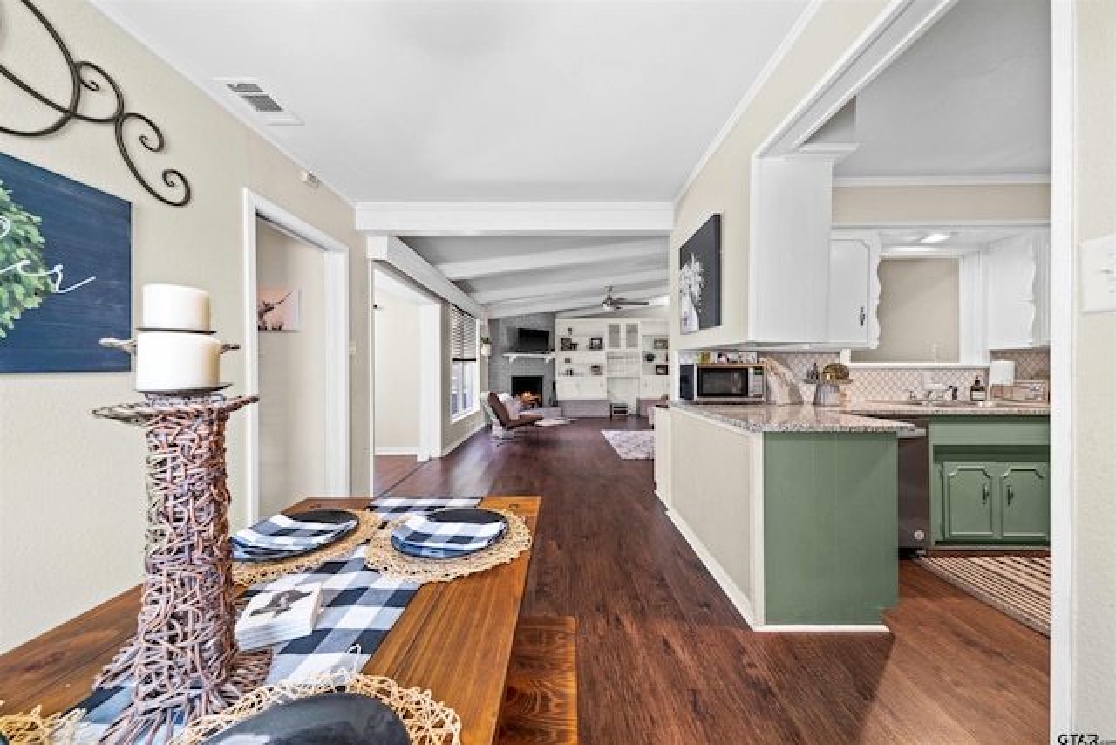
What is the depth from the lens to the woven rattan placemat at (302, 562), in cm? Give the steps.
Edges: (235, 583), (378, 516)
True size across the view ≈ 32.1 cm
Apparent size = √((378 − 235)² + (583 − 516)²) = 158 px
Focal length ≈ 440 px
Distance from the camera = focal length × true size ÷ apparent size = 440 × 32.1 ÷ 158 = 89.4 cm
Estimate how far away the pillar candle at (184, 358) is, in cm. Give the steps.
Edges: (134, 362), (220, 362)
True size across the view ≈ 11.0 cm
Apparent size = 220 − 134 = 86 px
Distance from the camera = focal length × true size ÷ apparent size = 440 × 11.0 ÷ 86 = 56.3 cm
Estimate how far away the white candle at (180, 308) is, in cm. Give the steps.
Edges: (141, 306), (210, 309)
True size across the view ≈ 9.0 cm
Apparent size = √((210 − 141)² + (309 − 306)²) = 69 px
Distance from the camera = focal length × true size ÷ apparent size = 440 × 9.0 ÷ 69 = 57.4 cm
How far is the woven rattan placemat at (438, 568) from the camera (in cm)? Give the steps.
Edges: (365, 556), (532, 539)
True size across the view ≈ 33.7 cm
Apparent size = √((532 − 365)² + (556 − 539)²) = 168 px
Distance from the camera = focal length × true size ÷ apparent size = 440 × 33.7 ÷ 168 = 88.3 cm
